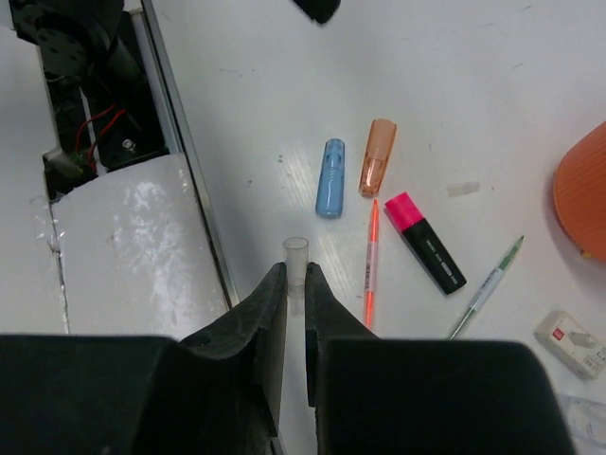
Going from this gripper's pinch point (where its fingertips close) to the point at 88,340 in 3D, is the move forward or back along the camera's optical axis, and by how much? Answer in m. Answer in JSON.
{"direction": "back", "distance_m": 0.115}

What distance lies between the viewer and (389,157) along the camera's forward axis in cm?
39.3

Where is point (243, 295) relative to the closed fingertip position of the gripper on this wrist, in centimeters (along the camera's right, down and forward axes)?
(-5.9, 4.8, 20.6)

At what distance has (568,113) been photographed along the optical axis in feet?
1.335

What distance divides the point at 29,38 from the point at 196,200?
0.190 metres

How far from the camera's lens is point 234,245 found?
1.211ft

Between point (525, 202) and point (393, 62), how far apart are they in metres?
0.213

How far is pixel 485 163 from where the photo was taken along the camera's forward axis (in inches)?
15.36

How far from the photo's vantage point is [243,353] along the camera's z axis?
63 mm

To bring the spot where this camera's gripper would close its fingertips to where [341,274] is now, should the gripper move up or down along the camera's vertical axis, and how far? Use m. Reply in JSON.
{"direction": "down", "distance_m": 0.029}

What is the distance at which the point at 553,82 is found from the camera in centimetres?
41.8

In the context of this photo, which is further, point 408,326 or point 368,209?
point 368,209

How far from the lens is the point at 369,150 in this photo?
38.4 cm

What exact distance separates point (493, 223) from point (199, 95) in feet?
1.135

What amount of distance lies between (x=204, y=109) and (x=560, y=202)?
1.247 feet

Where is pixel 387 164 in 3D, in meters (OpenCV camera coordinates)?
(0.080, -0.063, 0.390)

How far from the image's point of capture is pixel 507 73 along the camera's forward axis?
42.2 centimetres

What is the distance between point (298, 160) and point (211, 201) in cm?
10.0

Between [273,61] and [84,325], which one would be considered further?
[273,61]

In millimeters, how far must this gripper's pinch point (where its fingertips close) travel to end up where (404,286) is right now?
230

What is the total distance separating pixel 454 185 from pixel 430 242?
0.247 feet

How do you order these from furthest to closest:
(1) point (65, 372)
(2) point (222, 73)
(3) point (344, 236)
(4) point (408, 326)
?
(2) point (222, 73)
(3) point (344, 236)
(4) point (408, 326)
(1) point (65, 372)

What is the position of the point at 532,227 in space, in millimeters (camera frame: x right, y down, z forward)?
(222, 3, 370)

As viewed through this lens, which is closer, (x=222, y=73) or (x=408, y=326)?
(x=408, y=326)

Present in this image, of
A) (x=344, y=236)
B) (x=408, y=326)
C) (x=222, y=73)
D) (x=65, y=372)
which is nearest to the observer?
(x=65, y=372)

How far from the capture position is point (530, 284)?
35.3 centimetres

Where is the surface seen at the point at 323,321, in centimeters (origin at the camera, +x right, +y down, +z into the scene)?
(0.3, 2.3, 8.6)
